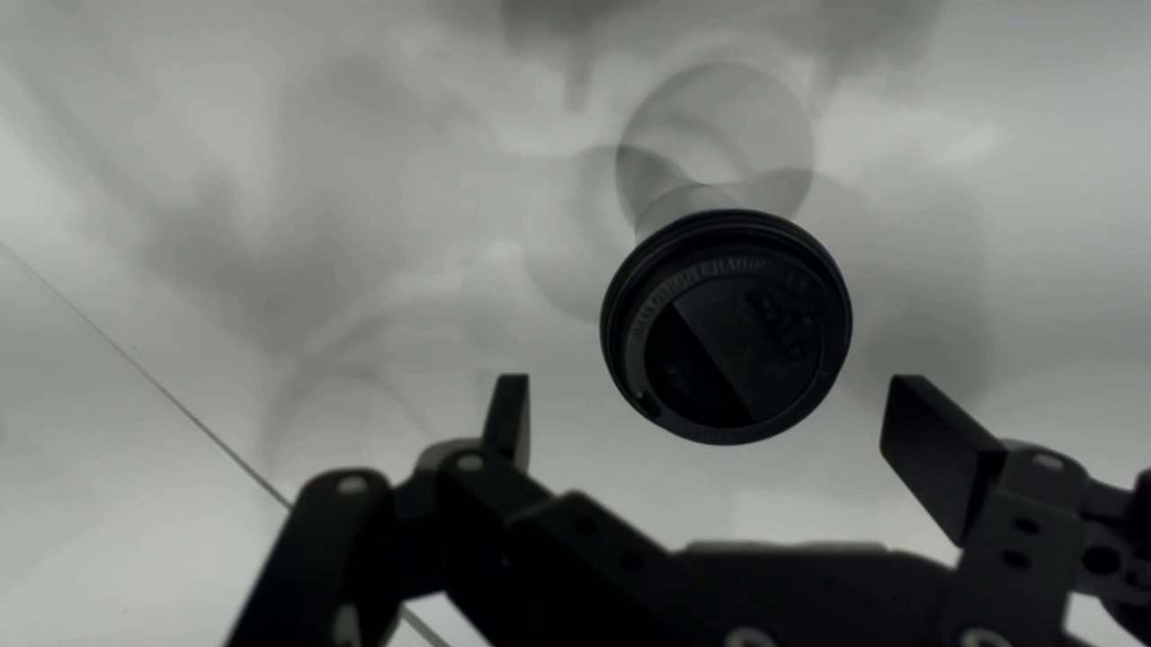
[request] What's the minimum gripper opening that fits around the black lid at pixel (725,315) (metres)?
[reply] 0.077 m.
